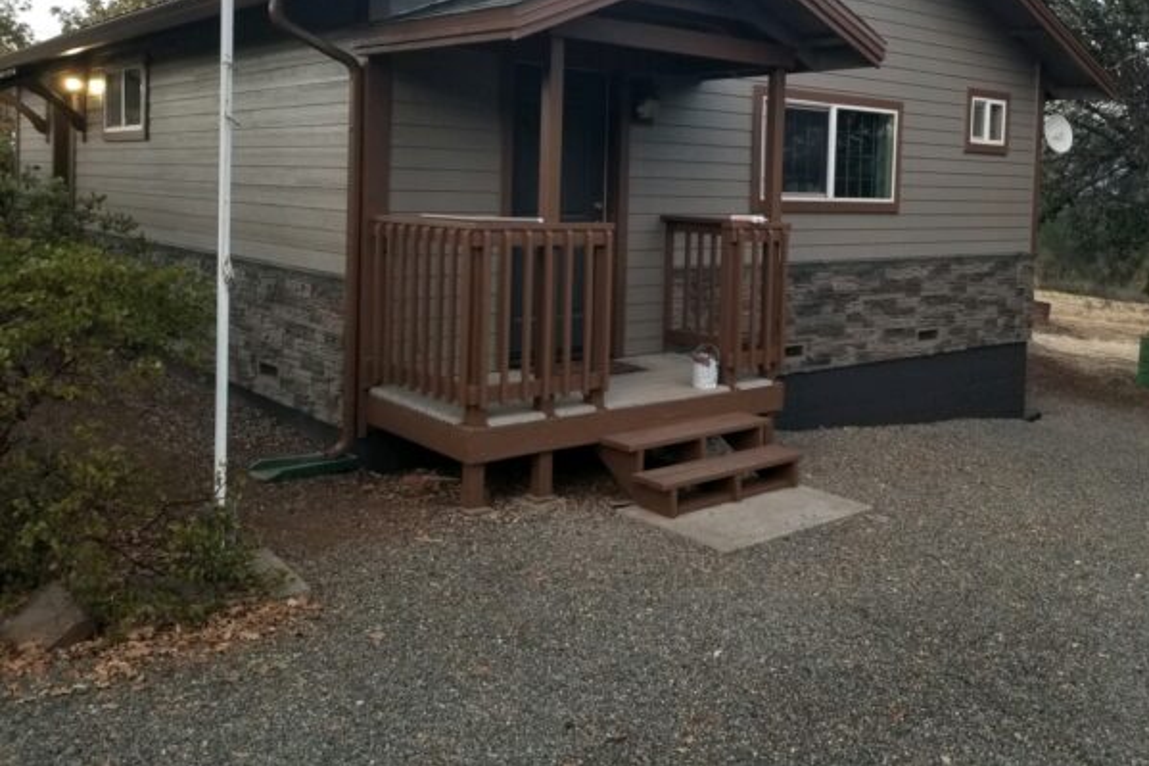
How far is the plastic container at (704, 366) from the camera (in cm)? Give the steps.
Edges: (704, 347), (704, 390)
Actual size ≈ 25.8 cm
Size in pixels = 390 − 347 = 43 px
Focal length ≈ 1080 px
Depth = focal length × actual size / size in pixels = 1080 × 25.8 / 43 = 648.0 cm
